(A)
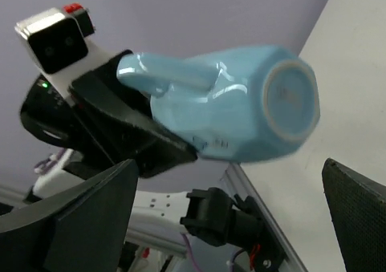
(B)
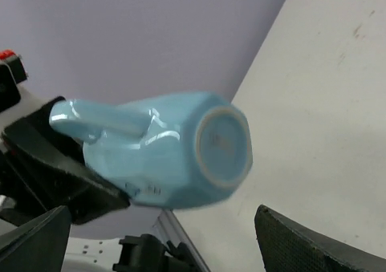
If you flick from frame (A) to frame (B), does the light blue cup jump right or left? Left
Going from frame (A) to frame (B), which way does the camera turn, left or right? Right
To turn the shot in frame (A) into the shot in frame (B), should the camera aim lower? No
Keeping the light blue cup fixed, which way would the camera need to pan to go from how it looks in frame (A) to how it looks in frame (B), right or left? Right
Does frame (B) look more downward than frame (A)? No
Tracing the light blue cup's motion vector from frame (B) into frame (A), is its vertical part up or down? Up
